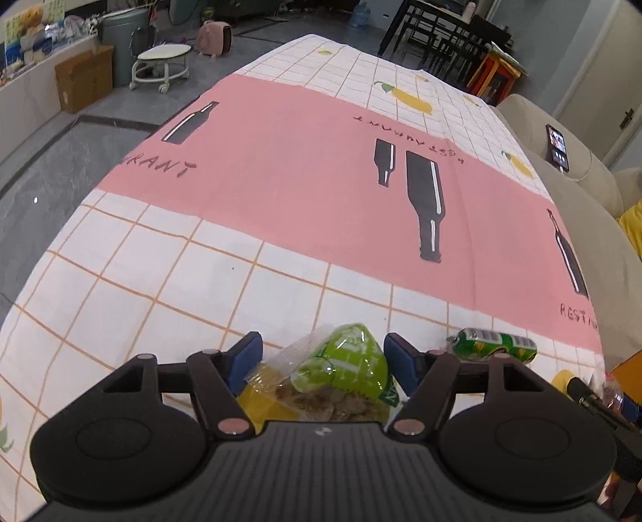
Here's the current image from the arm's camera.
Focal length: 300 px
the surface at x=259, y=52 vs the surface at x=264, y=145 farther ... the surface at x=259, y=52
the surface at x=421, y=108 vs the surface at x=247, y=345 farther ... the surface at x=421, y=108
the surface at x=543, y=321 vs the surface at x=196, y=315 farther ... the surface at x=543, y=321
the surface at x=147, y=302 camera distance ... 159 mm
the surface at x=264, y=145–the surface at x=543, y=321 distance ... 335 mm
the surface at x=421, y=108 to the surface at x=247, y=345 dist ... 511 mm
